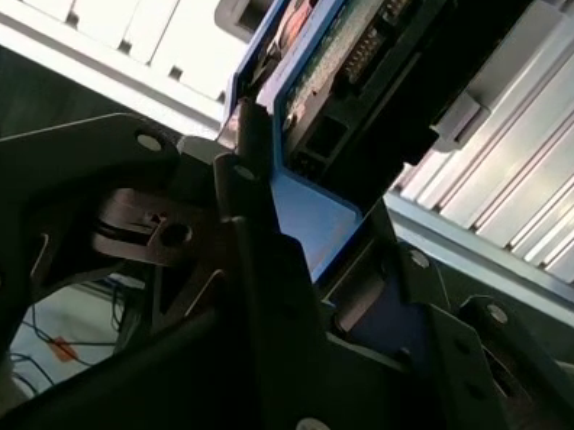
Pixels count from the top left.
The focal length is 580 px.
How far from the camera would you say the point at 255,62 is in centimeters? Roughly 22.1 centimetres from the viewpoint.
Tell me: the point at 431,229 or the point at 89,201, which is nearer the camera? The point at 89,201 sits closer.
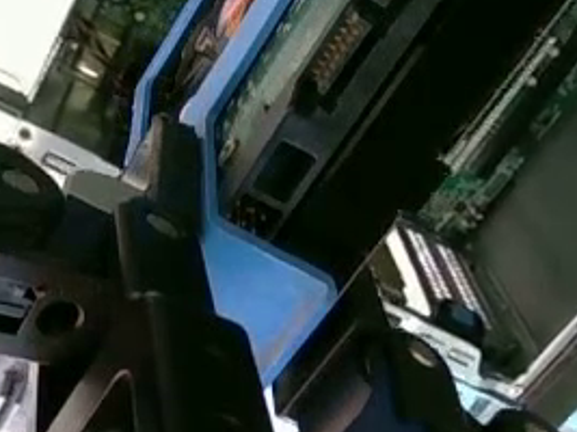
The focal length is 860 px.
How far from the camera would you say the point at 59,137 is in centimeters? Roughly 30.1 centimetres from the viewpoint.
Tell me: the point at 327,37 or the point at 169,20, which is nearer the camera? The point at 327,37 sits closer.
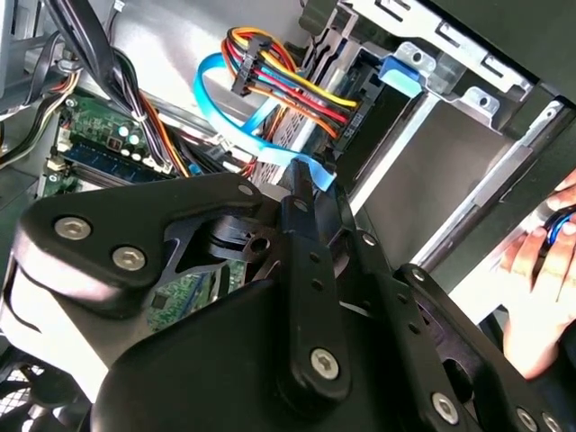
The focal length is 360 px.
How far from the camera would you say the point at 307,104 is in centimeters? Roughly 14.5 centimetres from the viewpoint.
Tell me: the point at 470,97 or the point at 319,250, which is nearer the camera? The point at 319,250 sits closer.
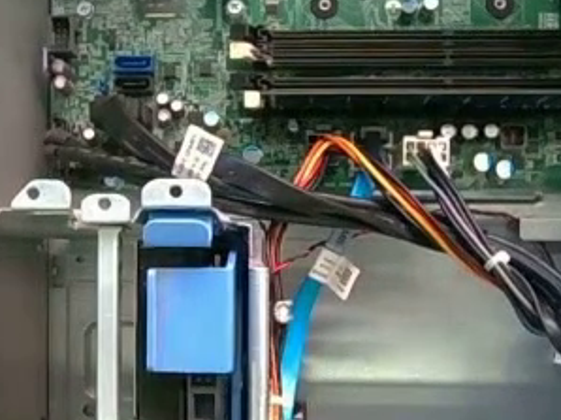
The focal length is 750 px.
How far from the camera would you say the point at 356,390 is in centimeters? Roughly 33.6 centimetres from the viewpoint.
